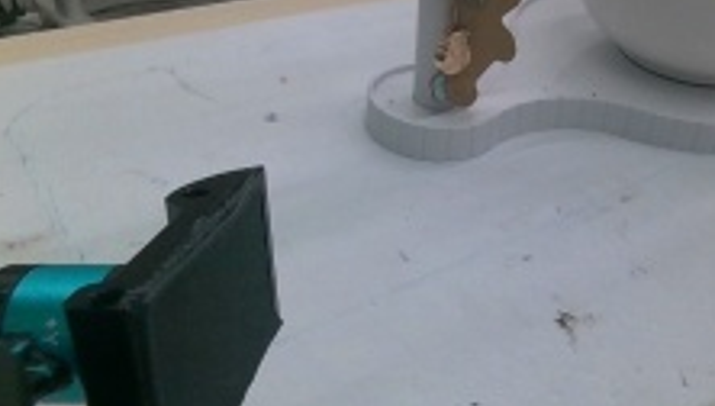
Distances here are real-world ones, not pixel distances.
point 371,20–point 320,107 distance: 4 inches
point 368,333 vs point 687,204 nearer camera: Point 368,333
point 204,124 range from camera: 12 inches
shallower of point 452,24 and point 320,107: Point 452,24
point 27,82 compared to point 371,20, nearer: Point 27,82
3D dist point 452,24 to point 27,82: 7 inches
